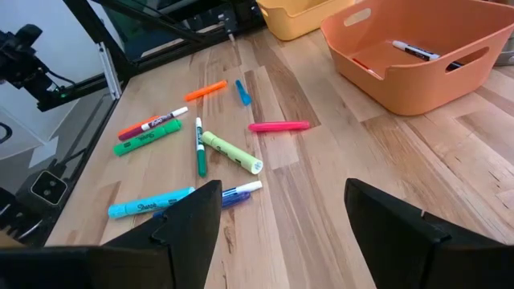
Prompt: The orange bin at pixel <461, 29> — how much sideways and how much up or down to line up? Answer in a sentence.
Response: Before approaching the orange bin at pixel <461, 29>, the arm must first move 24.2 cm to the right and 7.8 cm up.

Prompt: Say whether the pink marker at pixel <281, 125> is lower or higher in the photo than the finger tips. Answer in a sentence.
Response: In the photo, the pink marker at pixel <281, 125> appears higher than the finger tips.

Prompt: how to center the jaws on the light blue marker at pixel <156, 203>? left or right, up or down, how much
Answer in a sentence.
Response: The end effector points straight at the light blue marker at pixel <156, 203> after shifting 14.2 cm to the left and 12.5 cm down.

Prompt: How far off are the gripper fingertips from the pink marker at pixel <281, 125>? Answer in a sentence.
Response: The pink marker at pixel <281, 125> lies roughly 25.7 cm from the fingertips.

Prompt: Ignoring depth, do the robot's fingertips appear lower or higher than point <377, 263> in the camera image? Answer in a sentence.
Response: In the camera image, the robot's fingertips appear higher than point <377, 263>.

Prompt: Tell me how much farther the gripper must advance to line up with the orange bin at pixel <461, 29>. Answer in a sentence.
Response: Depth-wise, along the approach, the orange bin at pixel <461, 29> lies in front of the fingers by 26.3 cm.

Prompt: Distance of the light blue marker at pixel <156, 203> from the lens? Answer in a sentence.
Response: From where the picture was taken, the light blue marker at pixel <156, 203> is about 32.1 cm away.

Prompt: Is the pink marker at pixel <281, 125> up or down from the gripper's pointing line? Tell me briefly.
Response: The gripper should go down.

